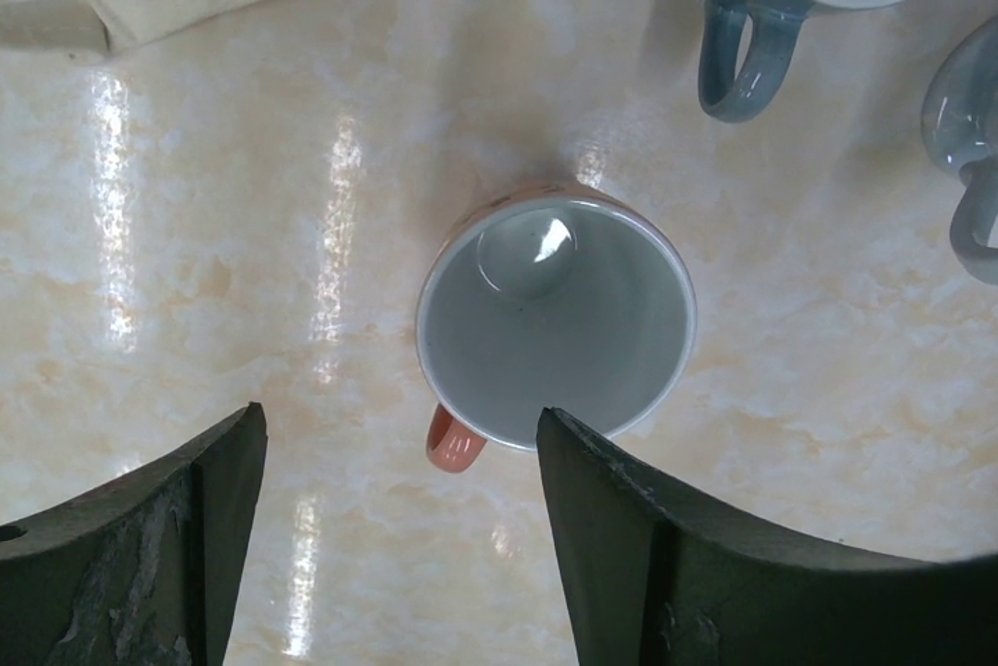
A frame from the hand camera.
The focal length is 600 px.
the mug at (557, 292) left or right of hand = Right
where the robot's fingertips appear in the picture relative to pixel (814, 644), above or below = Above
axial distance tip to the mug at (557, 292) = 4.4 inches
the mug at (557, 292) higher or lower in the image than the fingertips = Higher
